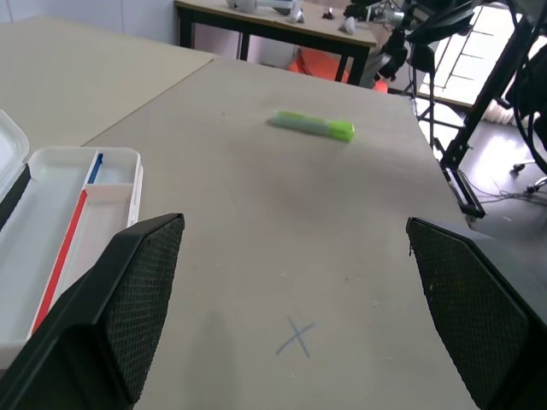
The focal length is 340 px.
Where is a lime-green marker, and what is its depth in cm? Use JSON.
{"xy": [340, 130], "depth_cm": 44.1}
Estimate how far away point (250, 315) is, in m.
0.191
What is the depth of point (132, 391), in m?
0.066
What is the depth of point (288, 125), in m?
0.443
